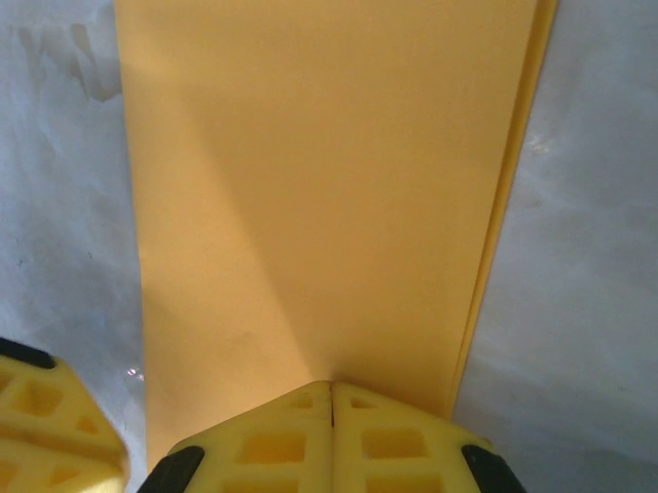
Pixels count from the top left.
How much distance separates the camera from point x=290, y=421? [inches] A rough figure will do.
3 inches.
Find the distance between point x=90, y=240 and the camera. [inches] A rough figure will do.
6 inches.
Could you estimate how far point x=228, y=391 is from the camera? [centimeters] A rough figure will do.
12 centimeters.
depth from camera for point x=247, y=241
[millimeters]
98 millimeters.
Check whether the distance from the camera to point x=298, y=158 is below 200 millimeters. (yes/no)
Yes.
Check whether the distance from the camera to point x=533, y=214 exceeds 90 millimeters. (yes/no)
No.
